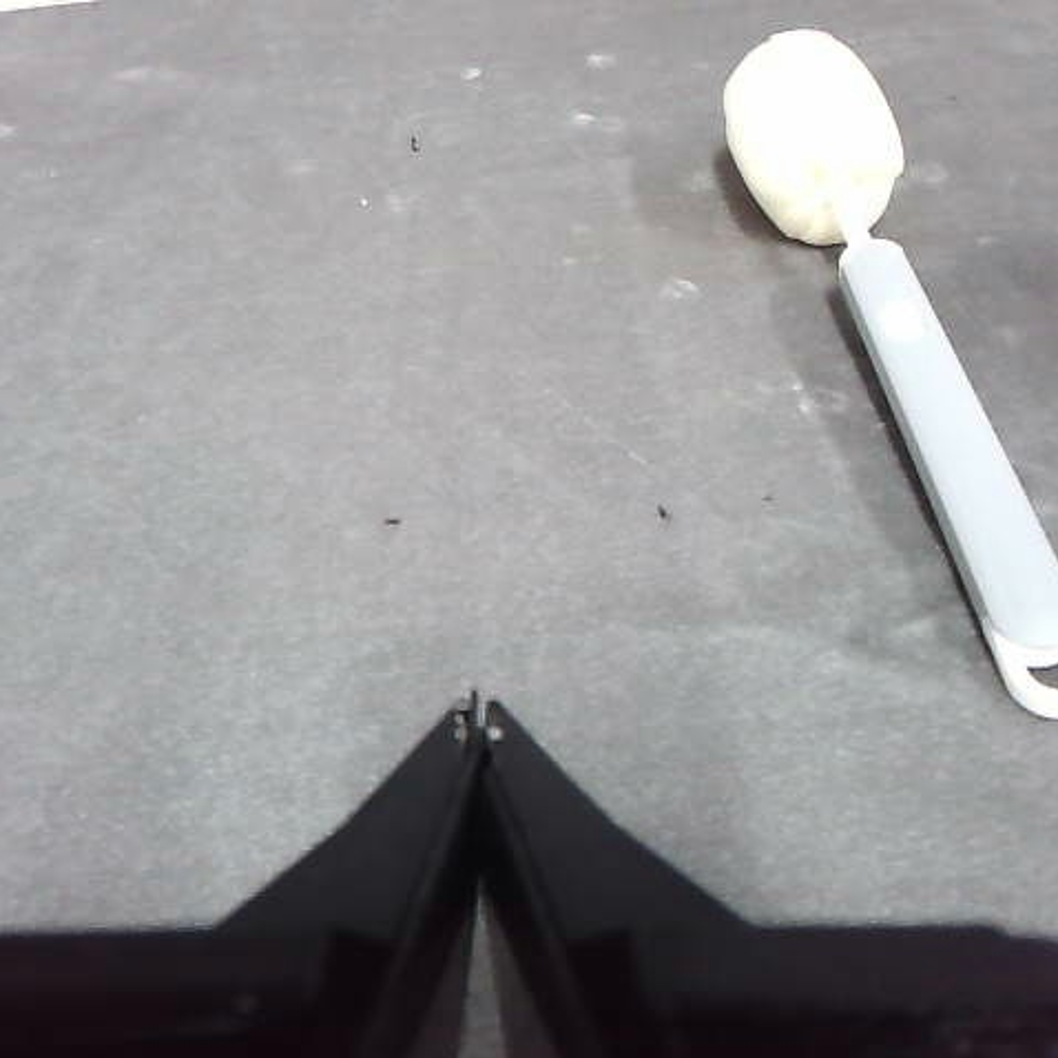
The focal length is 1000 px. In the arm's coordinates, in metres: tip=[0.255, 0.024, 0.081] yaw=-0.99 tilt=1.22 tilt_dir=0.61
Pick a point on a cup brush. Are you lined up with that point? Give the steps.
Cup brush: pixel (926, 399)
Spot straight below the gripper: (509, 987)
Error right in the picture ≈ 0.113 m
Error up in the picture ≈ 0.138 m
Picture right, in the arm's axes = (cos(yaw), sin(yaw)) = (cos(-0.99), sin(-0.99)) = (0.549, -0.836)
Picture up, in the arm's axes = (-sin(yaw), cos(yaw)) = (0.836, 0.549)
Move = error right × picture right + error up × picture up = 0.113 × (0.549, -0.836) + 0.138 × (0.836, 0.549) = (0.177, -0.019) m
Goal = tip + move = (0.255, 0.024) + (0.177, -0.019) = (0.432, 0.005) m
Distance to move = √(0.177² + (-0.019)²) = 0.178 m
Lined up (within 0.02 m)? 0.178 ≥ 0.02, so no
